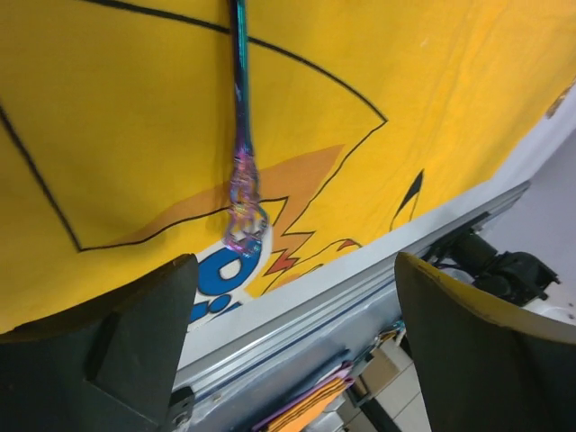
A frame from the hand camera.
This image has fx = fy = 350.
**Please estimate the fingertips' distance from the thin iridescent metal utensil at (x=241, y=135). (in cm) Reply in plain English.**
Distance from the fingertips to the thin iridescent metal utensil at (x=241, y=135): 5.6 centimeters.

